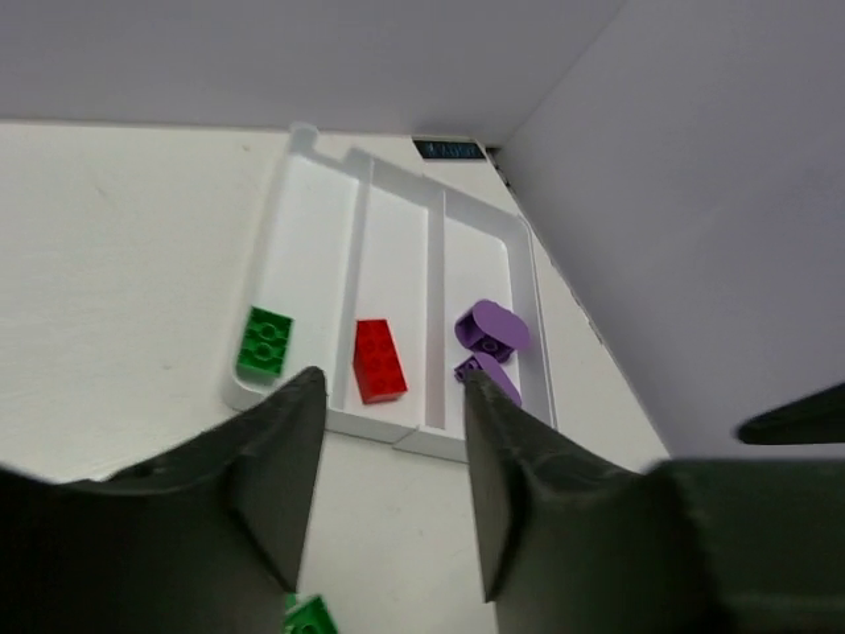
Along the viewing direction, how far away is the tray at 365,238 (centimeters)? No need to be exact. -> ~45 cm
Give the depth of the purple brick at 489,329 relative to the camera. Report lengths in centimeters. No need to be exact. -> ~46 cm
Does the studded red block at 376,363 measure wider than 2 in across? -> nope
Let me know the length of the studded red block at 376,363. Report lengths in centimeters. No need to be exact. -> ~7 cm
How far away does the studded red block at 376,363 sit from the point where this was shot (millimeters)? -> ~397 mm
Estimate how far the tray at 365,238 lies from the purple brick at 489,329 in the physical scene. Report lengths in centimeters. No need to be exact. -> ~13 cm
